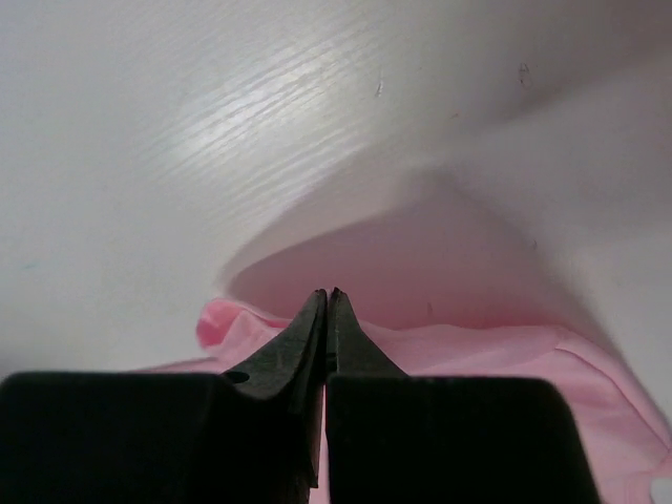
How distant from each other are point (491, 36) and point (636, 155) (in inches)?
2.80

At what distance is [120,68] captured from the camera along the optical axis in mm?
175

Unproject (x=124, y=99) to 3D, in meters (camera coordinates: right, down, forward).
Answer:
(-0.099, -0.067, 0.183)

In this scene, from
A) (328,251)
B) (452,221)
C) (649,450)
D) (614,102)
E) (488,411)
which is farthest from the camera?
(649,450)

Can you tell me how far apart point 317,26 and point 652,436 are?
0.273 meters

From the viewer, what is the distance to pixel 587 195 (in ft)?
0.541

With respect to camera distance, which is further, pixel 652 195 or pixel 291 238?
pixel 291 238

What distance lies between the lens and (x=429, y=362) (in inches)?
8.50

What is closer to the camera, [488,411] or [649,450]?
[488,411]

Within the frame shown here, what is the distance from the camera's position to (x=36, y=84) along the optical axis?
0.616ft

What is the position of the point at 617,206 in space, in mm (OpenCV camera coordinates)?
(110, -18, 165)

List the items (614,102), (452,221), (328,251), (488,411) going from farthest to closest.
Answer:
(328,251) > (452,221) > (614,102) > (488,411)

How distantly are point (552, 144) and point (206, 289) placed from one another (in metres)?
0.190

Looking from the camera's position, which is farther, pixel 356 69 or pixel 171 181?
pixel 171 181

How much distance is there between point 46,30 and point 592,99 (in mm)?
220

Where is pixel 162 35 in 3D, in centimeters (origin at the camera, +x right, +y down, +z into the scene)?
(-7.3, -8.6, 16.4)

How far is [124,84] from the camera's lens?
17.9 centimetres

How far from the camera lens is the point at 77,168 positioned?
21.0 cm

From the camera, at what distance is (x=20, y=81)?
18.8cm

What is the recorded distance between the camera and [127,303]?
0.856 feet

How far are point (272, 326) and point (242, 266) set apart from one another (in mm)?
40

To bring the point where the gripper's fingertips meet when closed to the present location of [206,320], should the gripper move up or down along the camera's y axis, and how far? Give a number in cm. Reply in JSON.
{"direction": "down", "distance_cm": 2.4}

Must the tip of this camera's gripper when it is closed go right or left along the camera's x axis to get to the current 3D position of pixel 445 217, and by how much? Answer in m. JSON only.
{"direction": "right", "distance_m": 0.050}

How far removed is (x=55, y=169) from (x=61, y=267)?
72 millimetres

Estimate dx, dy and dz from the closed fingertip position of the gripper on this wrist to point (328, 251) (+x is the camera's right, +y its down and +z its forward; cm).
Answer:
(-0.3, -1.8, 5.7)

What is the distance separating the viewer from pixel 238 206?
0.202 metres

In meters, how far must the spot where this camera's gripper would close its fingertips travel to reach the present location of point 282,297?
0.086
